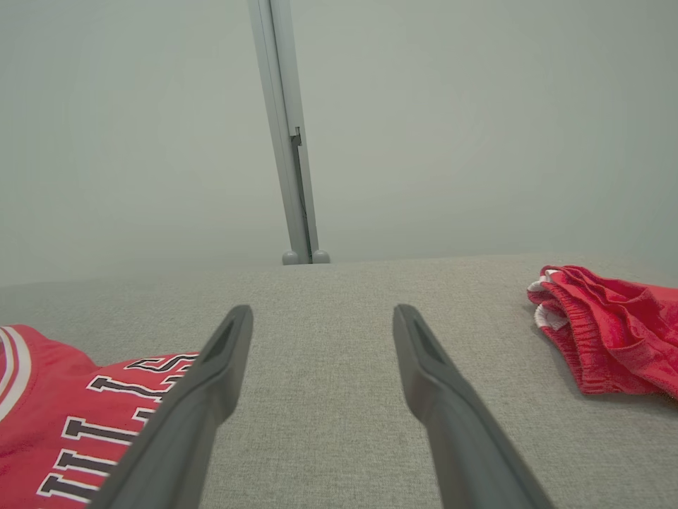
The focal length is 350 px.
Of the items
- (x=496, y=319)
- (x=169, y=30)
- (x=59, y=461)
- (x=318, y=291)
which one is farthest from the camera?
(x=169, y=30)

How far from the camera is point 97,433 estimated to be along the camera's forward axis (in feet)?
0.631

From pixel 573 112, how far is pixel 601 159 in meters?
0.108

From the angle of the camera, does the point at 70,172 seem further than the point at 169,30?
Yes

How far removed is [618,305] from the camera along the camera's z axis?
0.781ft

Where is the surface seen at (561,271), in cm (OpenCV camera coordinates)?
(19.4, 1.6, 31.6)

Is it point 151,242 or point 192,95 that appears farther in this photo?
point 151,242

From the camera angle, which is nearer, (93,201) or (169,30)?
(169,30)

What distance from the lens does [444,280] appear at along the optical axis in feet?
1.319

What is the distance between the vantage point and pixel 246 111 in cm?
69.4

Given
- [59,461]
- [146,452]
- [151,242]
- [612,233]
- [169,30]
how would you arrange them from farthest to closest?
[151,242] > [612,233] > [169,30] > [59,461] > [146,452]

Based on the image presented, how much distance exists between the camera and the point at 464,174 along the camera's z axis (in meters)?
0.715

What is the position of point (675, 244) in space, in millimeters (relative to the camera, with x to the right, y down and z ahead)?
(691, -21, 744)

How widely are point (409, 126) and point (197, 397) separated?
69.1 centimetres

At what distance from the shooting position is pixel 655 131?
2.162 feet

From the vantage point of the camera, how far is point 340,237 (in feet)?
2.605

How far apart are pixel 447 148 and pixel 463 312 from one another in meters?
0.448

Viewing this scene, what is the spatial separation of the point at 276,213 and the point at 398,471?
25.48 inches

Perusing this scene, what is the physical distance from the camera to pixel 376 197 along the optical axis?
74.7 cm

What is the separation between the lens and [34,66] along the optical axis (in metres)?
0.666

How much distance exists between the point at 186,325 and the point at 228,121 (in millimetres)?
496

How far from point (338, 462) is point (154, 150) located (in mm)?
745

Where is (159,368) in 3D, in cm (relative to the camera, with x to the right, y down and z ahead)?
(-13.5, 8.5, 24.6)
